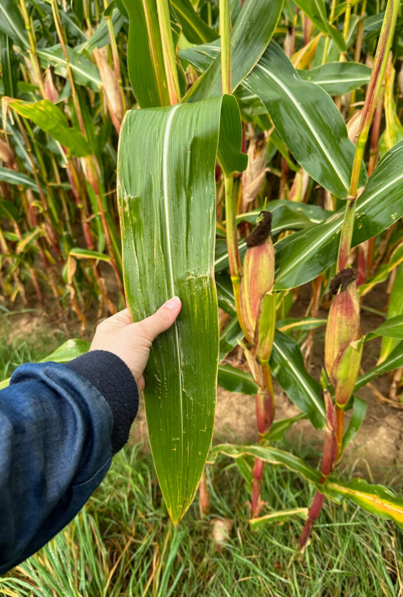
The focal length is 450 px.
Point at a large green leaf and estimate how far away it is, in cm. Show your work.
Location: (177, 269)
Endpoints: (174, 107), (177, 519)
Apparent size = sqrt((177 - 174)^2 + (519 - 107)^2) = 412 px
Physical size ≈ 46.8 cm
Depth = focal length * physical size / apparent size = 450 * 46.8 / 412 = 51.1 cm
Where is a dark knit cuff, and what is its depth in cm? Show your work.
Location: (111, 389)
Endpoints: (94, 350), (128, 439)
Apparent size = sqrt((128 - 94)^2 + (439 - 350)^2) = 95 px
Physical size ≈ 10.7 cm
Depth = focal length * physical size / apparent size = 450 * 10.7 / 95 = 50.7 cm
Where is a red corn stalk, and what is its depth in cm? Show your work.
Location: (323, 468)
Endpoints: (301, 548), (329, 394)
Apparent size = sqrt((329 - 301)^2 + (548 - 394)^2) = 157 px
Physical size ≈ 26.3 cm
Depth = focal length * physical size / apparent size = 450 * 26.3 / 157 = 75.4 cm
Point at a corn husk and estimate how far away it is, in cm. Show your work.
Location: (344, 337)
Endpoints: (342, 406), (345, 270)
Apparent size = sqrt((345 - 342)^2 + (406 - 270)^2) = 136 px
Physical size ≈ 19.1 cm
Depth = focal length * physical size / apparent size = 450 * 19.1 / 136 = 63.2 cm
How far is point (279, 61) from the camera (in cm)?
62.7
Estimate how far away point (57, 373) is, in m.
0.494
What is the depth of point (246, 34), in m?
0.587
